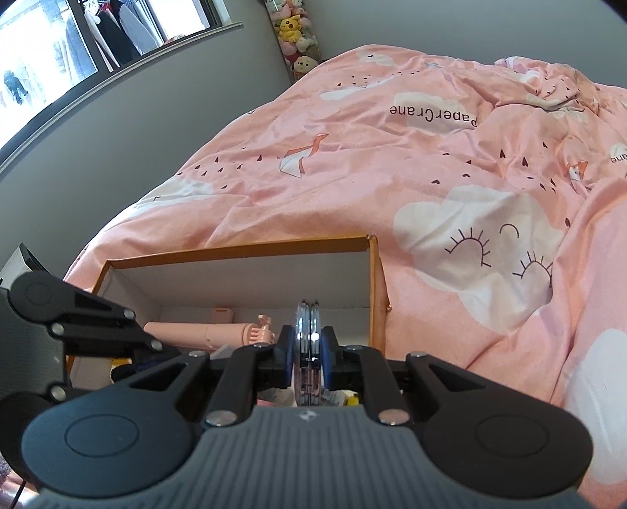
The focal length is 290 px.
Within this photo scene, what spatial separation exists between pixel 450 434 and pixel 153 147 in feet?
5.388

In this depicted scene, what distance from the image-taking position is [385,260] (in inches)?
12.30

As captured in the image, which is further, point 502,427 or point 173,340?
point 173,340

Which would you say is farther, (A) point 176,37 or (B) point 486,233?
(A) point 176,37

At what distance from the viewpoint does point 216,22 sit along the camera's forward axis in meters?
1.352

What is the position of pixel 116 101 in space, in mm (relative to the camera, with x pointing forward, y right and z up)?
(1039, -954, 810)

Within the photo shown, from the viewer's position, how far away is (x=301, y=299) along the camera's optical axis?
29.7 centimetres

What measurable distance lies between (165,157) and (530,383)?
167.3 centimetres

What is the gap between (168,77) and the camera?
3.970ft

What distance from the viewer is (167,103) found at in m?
1.269

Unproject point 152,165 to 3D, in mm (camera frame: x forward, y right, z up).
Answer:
(1318, -828, 528)

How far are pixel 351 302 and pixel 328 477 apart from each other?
0.252m

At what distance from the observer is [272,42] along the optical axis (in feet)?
5.429

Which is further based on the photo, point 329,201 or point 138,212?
point 138,212

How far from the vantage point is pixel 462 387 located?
0.218ft

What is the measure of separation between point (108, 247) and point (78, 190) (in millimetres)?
1121

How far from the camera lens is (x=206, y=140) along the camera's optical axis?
1.543 m

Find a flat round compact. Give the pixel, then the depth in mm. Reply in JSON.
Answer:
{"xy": [308, 333], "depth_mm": 125}
